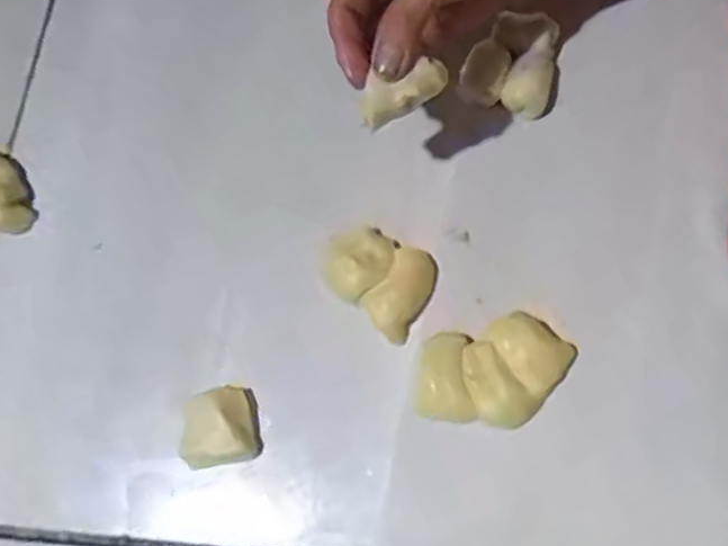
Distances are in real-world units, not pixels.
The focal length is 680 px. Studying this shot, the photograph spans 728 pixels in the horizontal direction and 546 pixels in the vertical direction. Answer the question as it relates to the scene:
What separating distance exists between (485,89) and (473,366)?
0.615ft

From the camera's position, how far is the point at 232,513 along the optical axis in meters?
0.411

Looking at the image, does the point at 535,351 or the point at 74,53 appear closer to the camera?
the point at 535,351

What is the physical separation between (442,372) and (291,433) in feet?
0.329

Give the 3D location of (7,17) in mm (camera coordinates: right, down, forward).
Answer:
(-271, -197, 563)

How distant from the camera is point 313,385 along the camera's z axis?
0.428 m

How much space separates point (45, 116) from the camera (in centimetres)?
48.6

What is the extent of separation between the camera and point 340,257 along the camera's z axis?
42.7 cm

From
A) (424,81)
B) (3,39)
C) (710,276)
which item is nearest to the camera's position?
(424,81)

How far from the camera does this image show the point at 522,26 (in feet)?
1.434

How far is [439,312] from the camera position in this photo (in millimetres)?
421

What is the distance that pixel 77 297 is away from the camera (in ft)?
1.546

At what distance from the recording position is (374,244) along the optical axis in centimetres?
42.0

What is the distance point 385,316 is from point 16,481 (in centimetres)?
24.1

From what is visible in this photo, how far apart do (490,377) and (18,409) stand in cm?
29.2

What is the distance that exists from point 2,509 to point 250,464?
148mm

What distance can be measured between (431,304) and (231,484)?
0.523 feet

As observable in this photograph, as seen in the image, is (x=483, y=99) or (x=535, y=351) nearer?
(x=535, y=351)

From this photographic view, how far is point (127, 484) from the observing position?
42.6 centimetres

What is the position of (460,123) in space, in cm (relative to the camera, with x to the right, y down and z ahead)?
(6.6, -10.1, 45.1)

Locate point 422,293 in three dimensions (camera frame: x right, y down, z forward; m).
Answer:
(0.037, 0.013, 0.420)

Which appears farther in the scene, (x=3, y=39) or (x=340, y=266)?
(x=3, y=39)

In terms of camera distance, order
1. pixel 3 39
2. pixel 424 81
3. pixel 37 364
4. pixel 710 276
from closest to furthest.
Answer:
1. pixel 424 81
2. pixel 710 276
3. pixel 37 364
4. pixel 3 39
